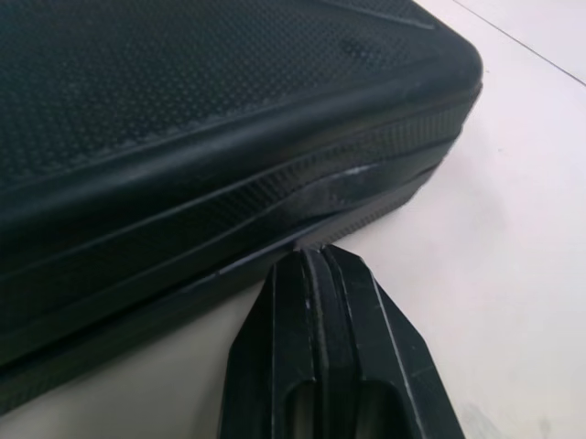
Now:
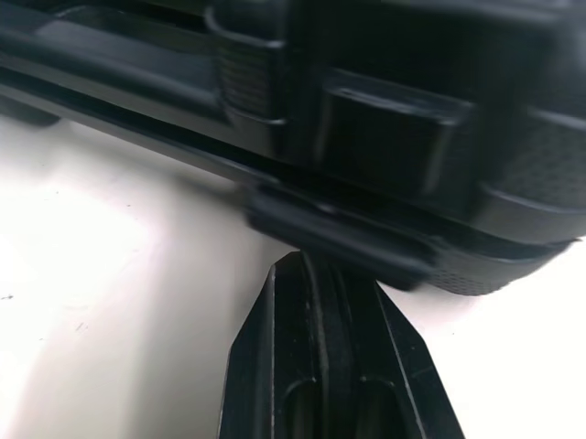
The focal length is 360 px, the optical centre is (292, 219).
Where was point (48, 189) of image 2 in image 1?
out of view
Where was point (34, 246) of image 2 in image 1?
out of view
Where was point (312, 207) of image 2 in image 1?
moved
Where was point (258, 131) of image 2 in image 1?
moved
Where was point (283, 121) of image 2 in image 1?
moved
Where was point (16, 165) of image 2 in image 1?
out of view
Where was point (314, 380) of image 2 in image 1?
on the gripper
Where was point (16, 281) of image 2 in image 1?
out of view
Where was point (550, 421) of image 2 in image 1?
out of view
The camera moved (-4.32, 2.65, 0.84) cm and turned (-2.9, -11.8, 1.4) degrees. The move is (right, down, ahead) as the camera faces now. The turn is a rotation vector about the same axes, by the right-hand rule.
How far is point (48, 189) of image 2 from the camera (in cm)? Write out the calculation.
Same point in image 1: out of view, so can't triangulate
Estimated depth ≈ 12.4 cm
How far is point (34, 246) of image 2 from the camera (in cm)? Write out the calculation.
Same point in image 1: out of view, so can't triangulate
Estimated depth ≈ 11.2 cm
